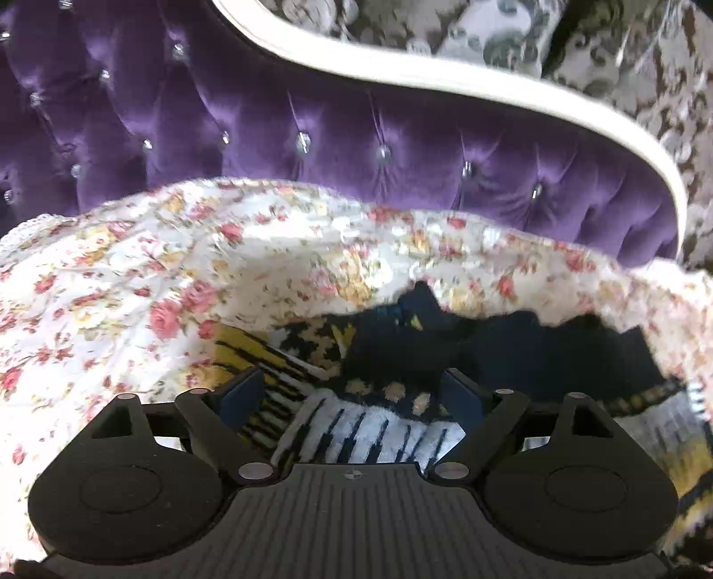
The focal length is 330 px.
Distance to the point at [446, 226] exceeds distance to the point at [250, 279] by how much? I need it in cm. It's 9.8 centimeters deeper.
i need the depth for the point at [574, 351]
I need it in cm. The depth is 20.6 centimeters.
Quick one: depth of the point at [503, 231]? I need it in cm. About 32.7 centimeters.
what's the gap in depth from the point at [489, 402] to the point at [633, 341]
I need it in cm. The point at [633, 341] sits 12.2 centimeters further back.
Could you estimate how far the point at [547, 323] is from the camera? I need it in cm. 24.5 centimeters, roughly.
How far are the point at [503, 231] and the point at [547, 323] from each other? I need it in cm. Around 12.4 centimeters, point to point.
